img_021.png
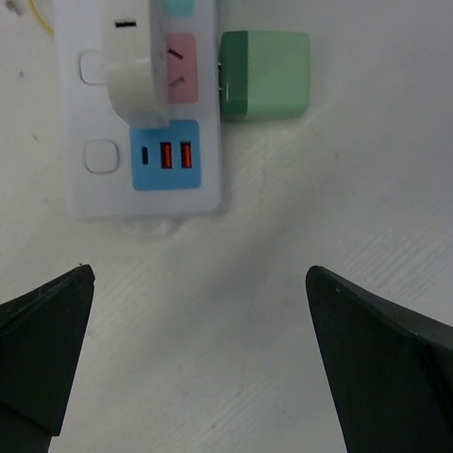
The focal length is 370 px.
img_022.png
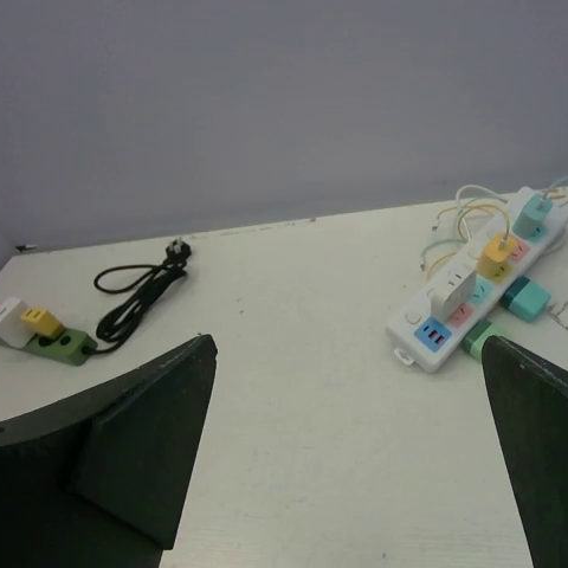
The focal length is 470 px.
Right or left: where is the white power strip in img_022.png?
Right
